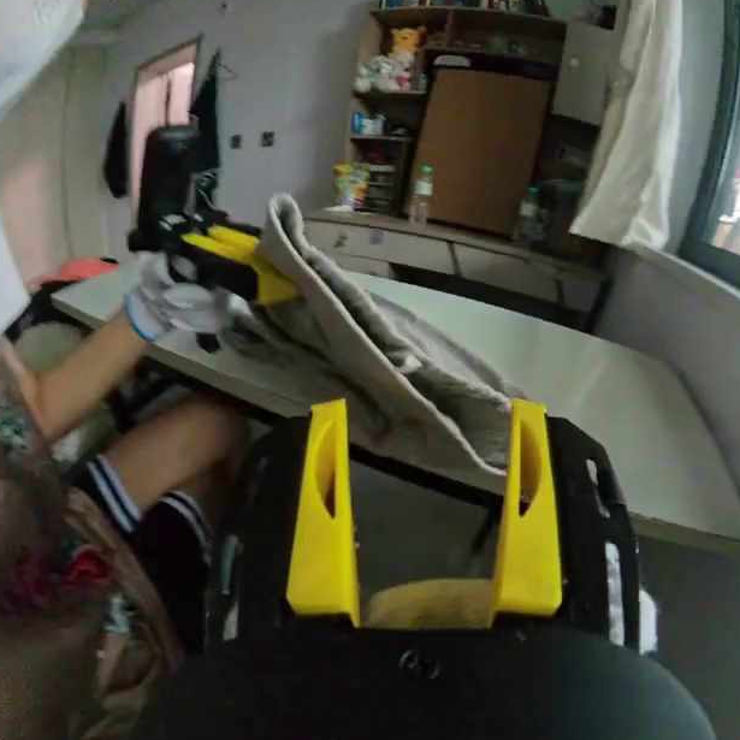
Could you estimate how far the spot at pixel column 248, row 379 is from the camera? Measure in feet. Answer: 1.4 ft
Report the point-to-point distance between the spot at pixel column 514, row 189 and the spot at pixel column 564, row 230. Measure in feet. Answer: 1.0 ft
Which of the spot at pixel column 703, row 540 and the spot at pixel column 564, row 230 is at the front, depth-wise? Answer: The spot at pixel column 703, row 540
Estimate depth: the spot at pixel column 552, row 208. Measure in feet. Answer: 4.6 ft
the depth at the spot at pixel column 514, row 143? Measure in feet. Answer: 4.4 ft
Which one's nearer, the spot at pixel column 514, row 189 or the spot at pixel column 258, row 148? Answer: The spot at pixel column 514, row 189
